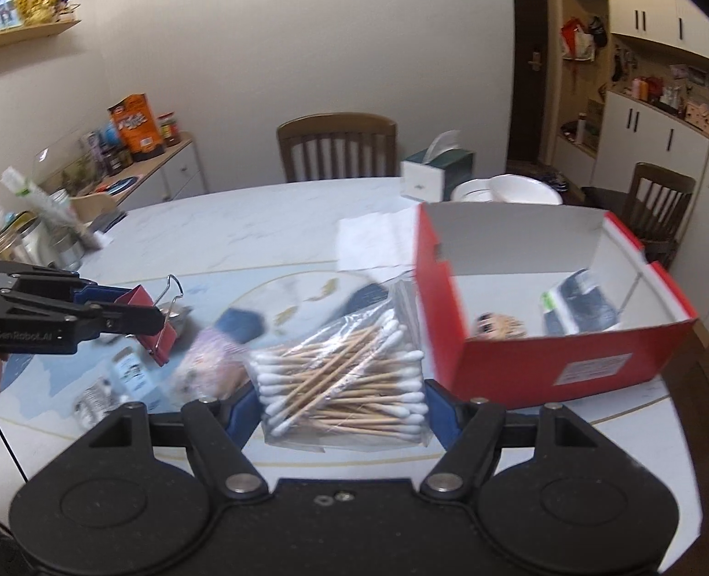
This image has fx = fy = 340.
With the clip located at (163, 346) set to zero depth, the small carton located at (133, 372) sits at 9.7 centimeters.
The distance of the table located at (260, 230) from pixel (497, 435) is about 54.6 centimeters.
Depth-wise, of the dark packet located at (581, 307) and the open red box located at (558, 358), the nearer is the open red box.
The paper sheet located at (376, 239) appears at a camera distance of 51.0 centimeters.
Along the camera's viewing axis, the tissue box located at (435, 173) is 55.7 centimeters out.
Comparing how far pixel (62, 244) and pixel (497, 435) are from the camera, the nearer is pixel (497, 435).
The table located at (260, 230) is at a depth of 56.6 centimeters.
The 3D distance between the dark packet located at (581, 307) and the small carton located at (133, 372) comes to 49.0 centimeters.
